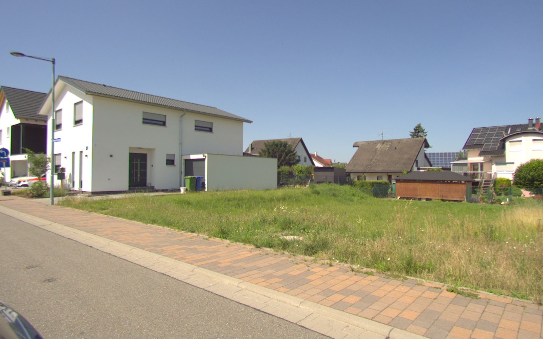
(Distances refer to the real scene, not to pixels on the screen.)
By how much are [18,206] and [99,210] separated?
5816 millimetres

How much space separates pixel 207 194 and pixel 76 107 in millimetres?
10220

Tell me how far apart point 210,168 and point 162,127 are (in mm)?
4428

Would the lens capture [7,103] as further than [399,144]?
No

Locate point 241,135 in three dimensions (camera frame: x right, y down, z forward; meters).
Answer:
(-2.50, -2.78, 27.52)

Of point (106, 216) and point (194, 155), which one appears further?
point (194, 155)

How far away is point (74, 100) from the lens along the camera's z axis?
2099cm

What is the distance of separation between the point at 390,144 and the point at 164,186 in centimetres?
4701

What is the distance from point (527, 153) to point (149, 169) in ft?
150

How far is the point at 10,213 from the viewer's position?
12.6 meters

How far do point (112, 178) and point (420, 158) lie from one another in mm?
49010

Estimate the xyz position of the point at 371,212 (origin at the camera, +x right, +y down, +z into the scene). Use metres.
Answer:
(7.13, 2.98, 22.89)

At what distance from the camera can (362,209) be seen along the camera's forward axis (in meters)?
25.2

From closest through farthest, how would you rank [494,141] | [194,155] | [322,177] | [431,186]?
1. [194,155]
2. [431,186]
3. [322,177]
4. [494,141]

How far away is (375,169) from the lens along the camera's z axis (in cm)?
5510

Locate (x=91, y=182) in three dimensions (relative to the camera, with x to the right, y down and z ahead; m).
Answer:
(-10.31, 0.71, 18.83)

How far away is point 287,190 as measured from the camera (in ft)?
79.3

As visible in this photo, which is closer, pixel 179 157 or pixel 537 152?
pixel 179 157

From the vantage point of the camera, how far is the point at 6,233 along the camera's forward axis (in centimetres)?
831

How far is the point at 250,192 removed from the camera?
21.8 m

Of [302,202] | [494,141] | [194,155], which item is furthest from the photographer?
[494,141]

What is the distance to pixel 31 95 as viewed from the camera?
113 feet

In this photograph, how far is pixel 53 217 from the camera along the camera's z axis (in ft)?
35.7
